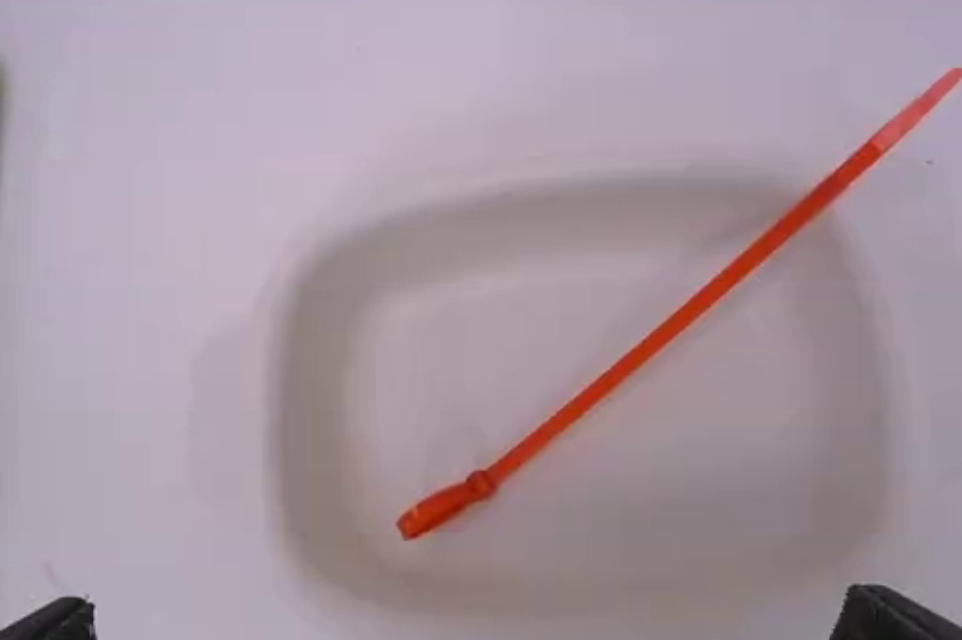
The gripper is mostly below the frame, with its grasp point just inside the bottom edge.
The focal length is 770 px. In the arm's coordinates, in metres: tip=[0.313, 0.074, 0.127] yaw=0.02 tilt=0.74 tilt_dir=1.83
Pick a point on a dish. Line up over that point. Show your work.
Dish: pixel (298, 388)
Spot straight below the gripper: (578, 587)
Error right in the picture ≈ -0.088 m
Error up in the picture ≈ 0.066 m
Picture right, in the arm's axes = (cos(yaw), sin(yaw)) = (cos(0.02), sin(0.02)) = (1.000, 0.020)
Picture up, in the arm's axes = (-sin(yaw), cos(yaw)) = (-0.020, 1.000)
Move = error right * picture right + error up * picture up = -0.088 * (1.000, 0.020) + 0.066 * (-0.020, 1.000) = (-0.089, 0.064) m
Goal = tip + move = (0.313, 0.074) + (-0.089, 0.064) = (0.224, 0.138) m
Length of the move = sqrt((-0.089)^2 + 0.064^2) = 0.110 m
Lined up before moving (within 0.02 m)? 0.110 >= 0.02, so no
